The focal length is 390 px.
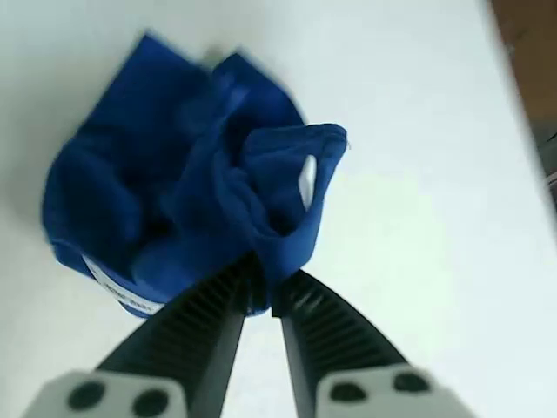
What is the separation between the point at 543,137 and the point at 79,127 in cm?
151.9

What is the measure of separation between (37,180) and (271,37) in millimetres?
181

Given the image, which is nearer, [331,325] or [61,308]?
[331,325]

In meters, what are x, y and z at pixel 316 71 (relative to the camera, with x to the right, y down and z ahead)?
(0.022, -0.103, 0.294)

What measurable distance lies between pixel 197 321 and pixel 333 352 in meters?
0.04

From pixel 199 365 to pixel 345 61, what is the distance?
26.9cm

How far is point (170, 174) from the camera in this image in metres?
0.23

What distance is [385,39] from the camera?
12.33 inches

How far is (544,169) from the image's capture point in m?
1.36

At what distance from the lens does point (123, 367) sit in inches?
3.33

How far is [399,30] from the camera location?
0.32m

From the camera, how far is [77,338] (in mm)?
249

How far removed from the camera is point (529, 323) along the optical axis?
1.207 feet

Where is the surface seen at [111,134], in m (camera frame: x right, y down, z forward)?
(-0.103, -0.044, 0.231)

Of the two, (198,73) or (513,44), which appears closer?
(198,73)

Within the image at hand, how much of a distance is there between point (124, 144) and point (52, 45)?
76 mm

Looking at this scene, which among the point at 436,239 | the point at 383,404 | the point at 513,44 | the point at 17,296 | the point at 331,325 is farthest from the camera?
the point at 513,44

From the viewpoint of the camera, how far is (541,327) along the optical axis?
373 mm

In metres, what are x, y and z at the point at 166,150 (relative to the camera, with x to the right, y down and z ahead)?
(-0.073, -0.036, 0.236)

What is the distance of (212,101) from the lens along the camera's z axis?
0.763 ft

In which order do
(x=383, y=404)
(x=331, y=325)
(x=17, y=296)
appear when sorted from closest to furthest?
1. (x=383, y=404)
2. (x=331, y=325)
3. (x=17, y=296)

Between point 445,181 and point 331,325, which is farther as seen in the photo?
point 445,181

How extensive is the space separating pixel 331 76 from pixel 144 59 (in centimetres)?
13.3
